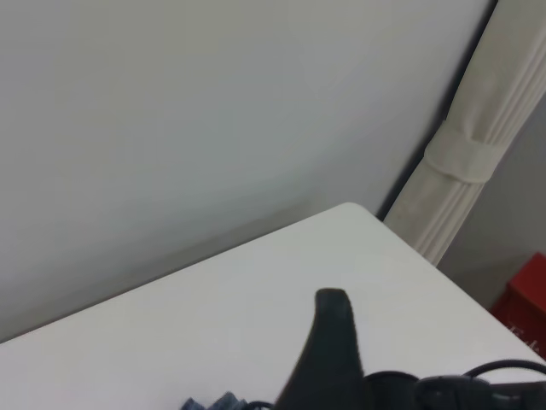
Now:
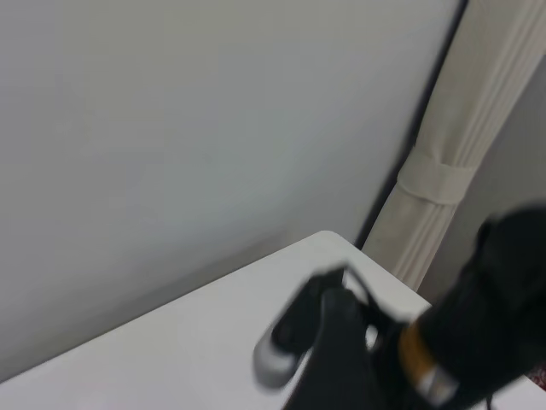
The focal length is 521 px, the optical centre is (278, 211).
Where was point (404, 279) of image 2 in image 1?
[423, 257]
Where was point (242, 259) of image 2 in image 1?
[263, 226]
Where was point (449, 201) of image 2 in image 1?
[476, 179]
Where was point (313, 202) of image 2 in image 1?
[337, 173]
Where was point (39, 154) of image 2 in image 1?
[66, 104]
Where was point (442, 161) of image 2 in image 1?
[473, 137]
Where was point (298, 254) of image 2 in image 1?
[320, 225]
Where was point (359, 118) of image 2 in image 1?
[392, 87]
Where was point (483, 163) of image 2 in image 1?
[513, 142]
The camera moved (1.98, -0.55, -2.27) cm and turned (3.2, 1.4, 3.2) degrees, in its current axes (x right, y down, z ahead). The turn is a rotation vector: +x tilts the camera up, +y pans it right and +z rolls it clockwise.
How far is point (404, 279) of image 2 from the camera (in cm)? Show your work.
In image 1: (423, 257)
Lens distortion: small
With the camera's turn undone = (423, 257) rotated by (-3.2, -1.4, -3.2) degrees = (413, 278)
Disparity in x = 413 - 404 = 9 px, too small to triangulate
Depth by eye ≈ 143.0 cm
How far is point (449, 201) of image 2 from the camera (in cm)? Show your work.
In image 1: (476, 179)
Lens distortion: small
With the camera's turn undone = (476, 179) rotated by (-3.2, -1.4, -3.2) degrees = (460, 198)
Disparity in x = 460 - 449 = 11 px
Pixels from centre = 460 - 278 = 182 px
Depth = (focal length · move right - pixels from centre · move ahead) / disparity = (521 · 1.98 - 182 · (-2.27)) / 11 = (1031.58 - (-413.14)) / 11 = 1444.72 / 11 = 131.3 cm
